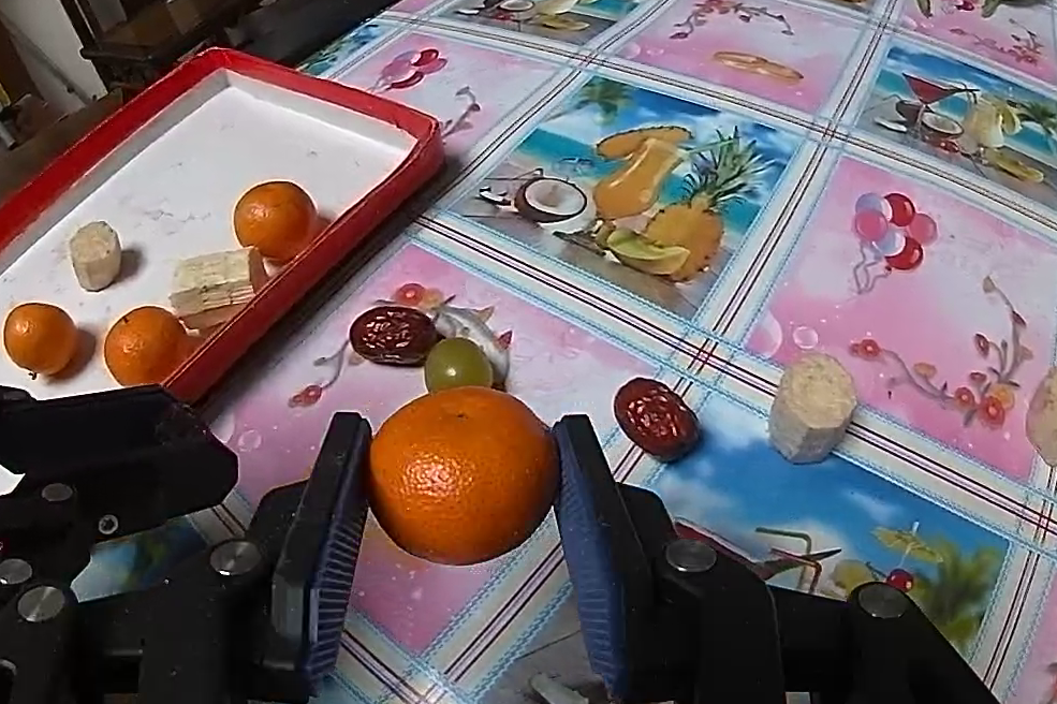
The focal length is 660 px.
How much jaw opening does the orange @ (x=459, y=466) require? 3.2 cm
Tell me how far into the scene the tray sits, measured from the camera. 38.5 cm
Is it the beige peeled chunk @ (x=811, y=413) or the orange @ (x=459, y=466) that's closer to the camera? the orange
